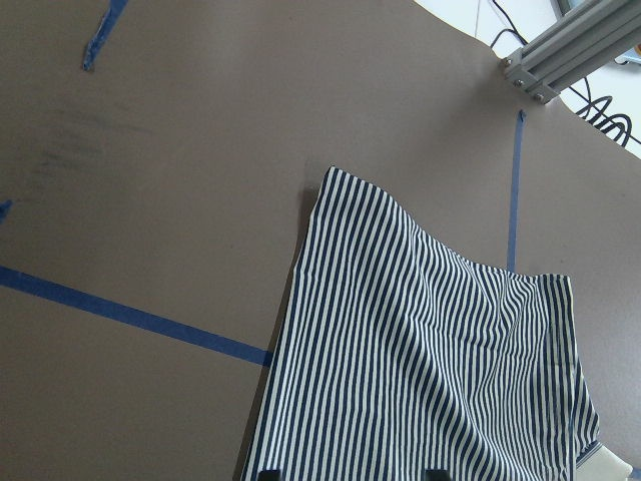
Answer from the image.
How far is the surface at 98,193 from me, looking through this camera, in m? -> 0.295
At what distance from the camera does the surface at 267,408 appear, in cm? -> 30.4
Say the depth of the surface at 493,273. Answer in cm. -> 43.4
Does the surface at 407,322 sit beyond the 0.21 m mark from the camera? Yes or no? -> Yes.
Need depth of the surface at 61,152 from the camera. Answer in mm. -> 292
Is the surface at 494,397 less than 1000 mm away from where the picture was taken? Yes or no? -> Yes.
